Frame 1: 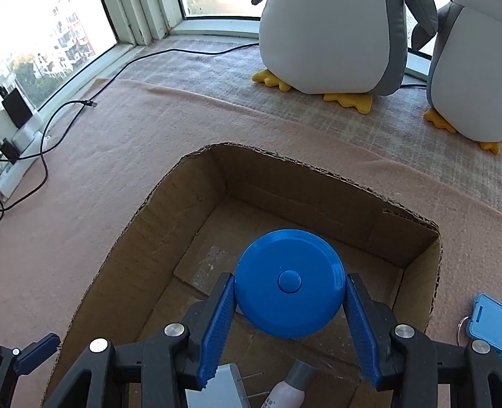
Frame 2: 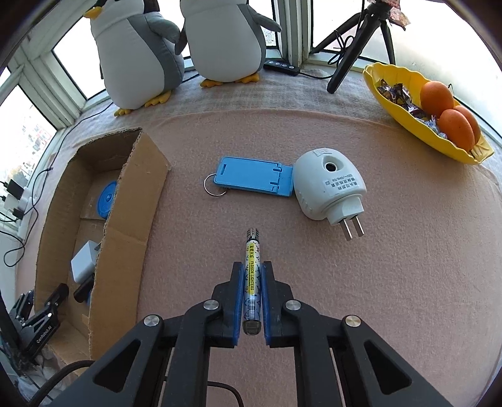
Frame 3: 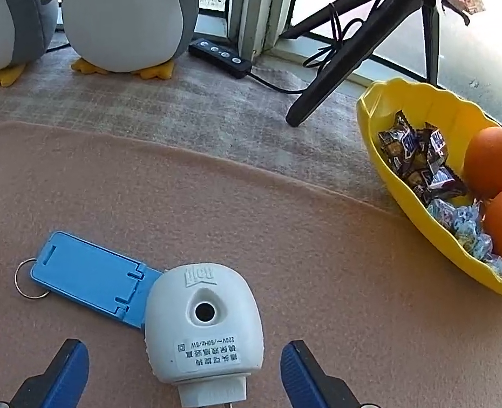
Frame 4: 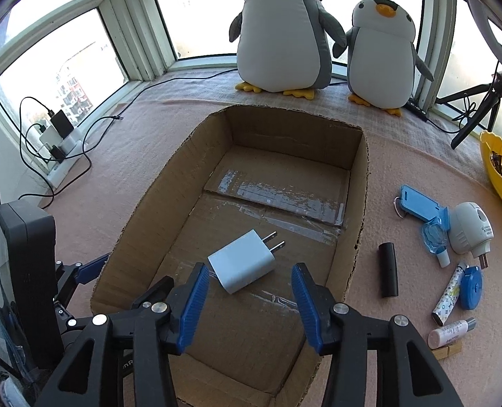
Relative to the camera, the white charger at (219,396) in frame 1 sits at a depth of 0.123 m.
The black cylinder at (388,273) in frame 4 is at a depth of 0.148 m.
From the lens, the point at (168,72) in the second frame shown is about 0.244 m away.
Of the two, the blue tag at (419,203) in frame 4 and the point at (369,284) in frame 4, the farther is the blue tag at (419,203) in frame 4.
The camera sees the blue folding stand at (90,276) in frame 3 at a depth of 0.165 m.
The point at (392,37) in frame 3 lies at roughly 0.335 m from the camera.
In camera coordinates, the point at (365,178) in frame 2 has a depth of 0.174 m.
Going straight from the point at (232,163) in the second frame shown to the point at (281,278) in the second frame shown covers 0.121 m.
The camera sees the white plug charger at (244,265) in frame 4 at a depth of 0.157 m.
